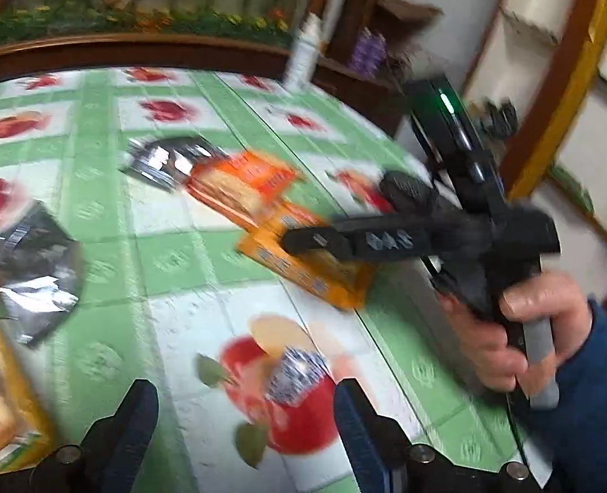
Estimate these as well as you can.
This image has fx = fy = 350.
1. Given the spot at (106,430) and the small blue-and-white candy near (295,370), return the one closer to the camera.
The spot at (106,430)
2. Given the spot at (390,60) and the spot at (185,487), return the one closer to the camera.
The spot at (185,487)
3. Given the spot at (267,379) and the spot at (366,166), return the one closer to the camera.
The spot at (267,379)
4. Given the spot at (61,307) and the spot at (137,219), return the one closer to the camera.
The spot at (61,307)
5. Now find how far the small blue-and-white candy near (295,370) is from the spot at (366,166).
36.7 centimetres
